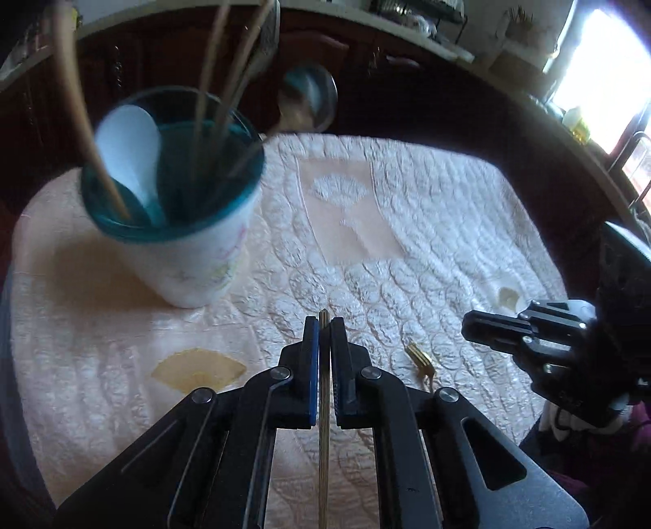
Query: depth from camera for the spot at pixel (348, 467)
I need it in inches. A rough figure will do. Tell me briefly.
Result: The depth of the spot at pixel (348, 467) is 6 inches.
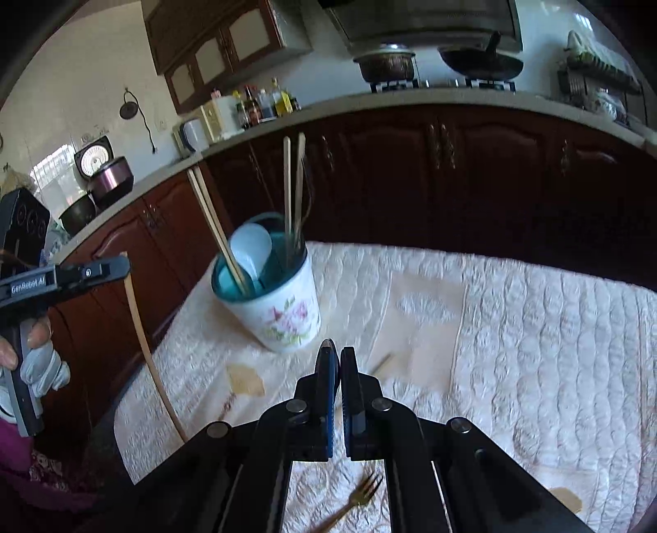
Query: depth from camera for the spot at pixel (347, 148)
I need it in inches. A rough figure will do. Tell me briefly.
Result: The depth of the spot at pixel (347, 148) is 32 inches.
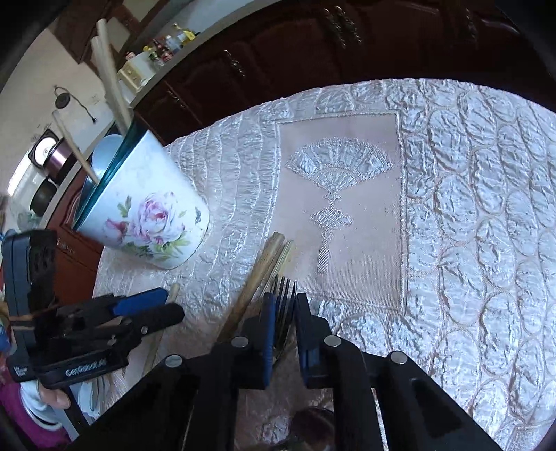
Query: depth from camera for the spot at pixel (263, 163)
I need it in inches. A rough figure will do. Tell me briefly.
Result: The depth of the spot at pixel (263, 163) is 7 inches.
